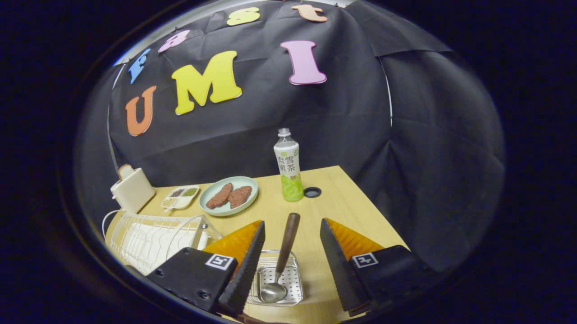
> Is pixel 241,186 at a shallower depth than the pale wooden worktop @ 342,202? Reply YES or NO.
NO.
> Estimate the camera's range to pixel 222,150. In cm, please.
58.4 cm.
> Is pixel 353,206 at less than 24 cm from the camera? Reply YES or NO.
NO.
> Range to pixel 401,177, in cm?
56.0 cm.
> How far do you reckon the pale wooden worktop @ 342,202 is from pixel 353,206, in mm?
32 mm.
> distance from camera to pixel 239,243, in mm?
96 mm.
